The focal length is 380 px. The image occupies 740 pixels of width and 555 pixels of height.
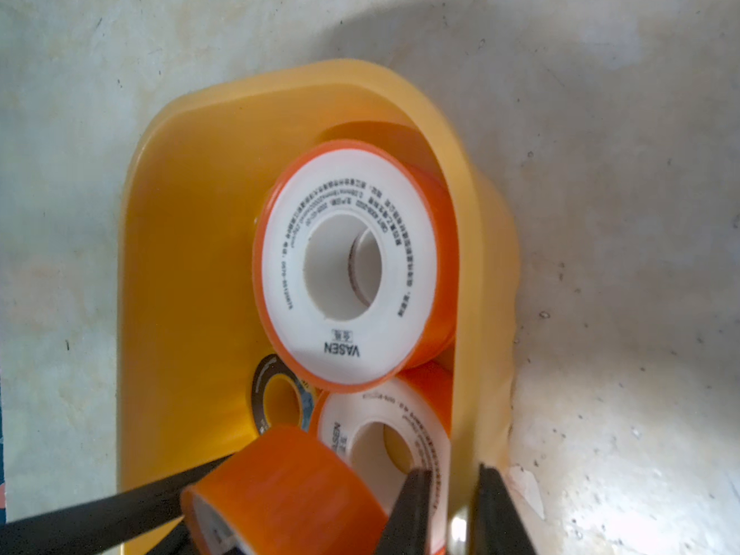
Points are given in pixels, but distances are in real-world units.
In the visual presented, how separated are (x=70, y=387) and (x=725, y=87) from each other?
51.3cm

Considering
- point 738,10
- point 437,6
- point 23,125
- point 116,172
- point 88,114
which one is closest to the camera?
point 738,10

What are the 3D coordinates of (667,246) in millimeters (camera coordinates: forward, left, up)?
(105, -95, 9)

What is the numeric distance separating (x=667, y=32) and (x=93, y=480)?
492mm

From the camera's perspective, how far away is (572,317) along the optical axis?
0.404 ft

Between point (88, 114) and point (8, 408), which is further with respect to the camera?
point (8, 408)

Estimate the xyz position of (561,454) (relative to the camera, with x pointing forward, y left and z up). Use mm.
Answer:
(127, -70, -60)

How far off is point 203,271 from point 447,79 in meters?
0.125

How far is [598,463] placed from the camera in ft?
0.390

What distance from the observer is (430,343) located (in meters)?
0.105

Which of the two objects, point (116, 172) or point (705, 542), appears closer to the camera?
point (705, 542)

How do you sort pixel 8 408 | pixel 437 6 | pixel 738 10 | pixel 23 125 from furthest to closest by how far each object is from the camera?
pixel 8 408, pixel 23 125, pixel 437 6, pixel 738 10

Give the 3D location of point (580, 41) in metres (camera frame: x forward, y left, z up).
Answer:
(0.119, -0.073, 0.077)

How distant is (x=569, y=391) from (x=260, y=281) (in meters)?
0.113

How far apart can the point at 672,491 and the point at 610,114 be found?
117 millimetres

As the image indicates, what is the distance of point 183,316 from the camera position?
0.168 meters

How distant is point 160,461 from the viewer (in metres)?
0.169

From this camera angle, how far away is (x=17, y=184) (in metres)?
0.484

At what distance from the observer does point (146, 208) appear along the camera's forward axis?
0.151 metres

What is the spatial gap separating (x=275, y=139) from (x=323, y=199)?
0.037 meters

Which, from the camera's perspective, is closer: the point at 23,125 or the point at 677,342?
the point at 677,342

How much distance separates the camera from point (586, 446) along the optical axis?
121 mm

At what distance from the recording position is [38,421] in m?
0.461
